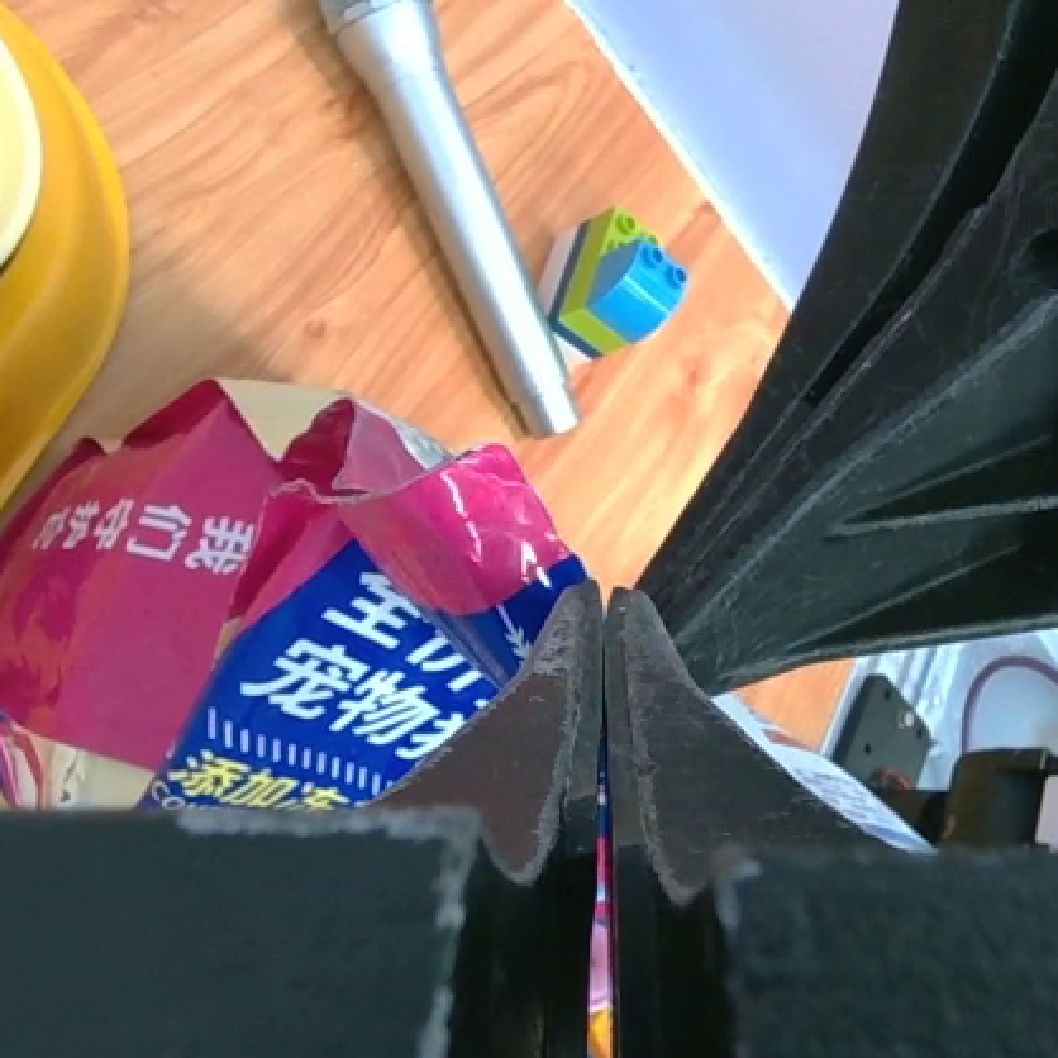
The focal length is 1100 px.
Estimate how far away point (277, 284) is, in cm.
45.3
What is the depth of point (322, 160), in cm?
47.7
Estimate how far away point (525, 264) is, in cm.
51.0
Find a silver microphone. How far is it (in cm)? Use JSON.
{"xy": [446, 168], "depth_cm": 48.6}
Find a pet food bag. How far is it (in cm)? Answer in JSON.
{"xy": [282, 623], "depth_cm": 21.4}
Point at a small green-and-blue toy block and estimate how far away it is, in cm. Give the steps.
Location: (613, 282)
Edge pixels: (554, 334), (658, 241)
Size in the image = √((658 - 554)² + (334 - 241)²) = 140 px
Physical size ≈ 6.6 cm
Distance from the camera = focal length · physical size / size in the image = 1100 · 6.6 / 140 = 51.9 cm
